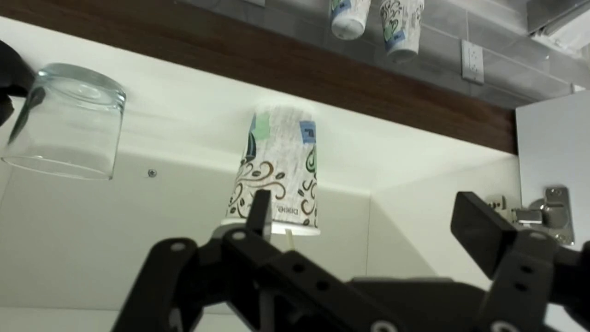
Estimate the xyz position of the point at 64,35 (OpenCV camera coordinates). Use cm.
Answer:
(-16.6, -9.4, 24.0)

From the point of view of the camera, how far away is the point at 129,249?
49.1 cm

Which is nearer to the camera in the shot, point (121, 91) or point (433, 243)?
point (121, 91)

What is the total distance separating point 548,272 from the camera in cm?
9.0

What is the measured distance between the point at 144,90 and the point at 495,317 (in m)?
0.32

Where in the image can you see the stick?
[289, 240]

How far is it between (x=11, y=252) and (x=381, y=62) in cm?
73.7

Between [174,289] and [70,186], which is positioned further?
[70,186]

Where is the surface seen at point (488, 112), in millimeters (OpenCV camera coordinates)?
(217, -63, 385)

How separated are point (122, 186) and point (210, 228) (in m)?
0.14

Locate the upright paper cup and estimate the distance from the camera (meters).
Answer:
(278, 166), 0.288 meters

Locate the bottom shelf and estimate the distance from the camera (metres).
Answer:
(184, 111), 0.354 metres

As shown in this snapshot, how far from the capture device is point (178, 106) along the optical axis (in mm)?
345

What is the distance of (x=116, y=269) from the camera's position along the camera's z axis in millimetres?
480

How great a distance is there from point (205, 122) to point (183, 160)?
17.5 centimetres

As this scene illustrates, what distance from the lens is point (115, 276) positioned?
47.8 centimetres

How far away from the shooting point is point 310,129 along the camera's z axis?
312 mm

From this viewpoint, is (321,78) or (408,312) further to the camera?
(321,78)

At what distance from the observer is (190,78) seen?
0.28 m

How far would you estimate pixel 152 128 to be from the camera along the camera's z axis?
419 mm
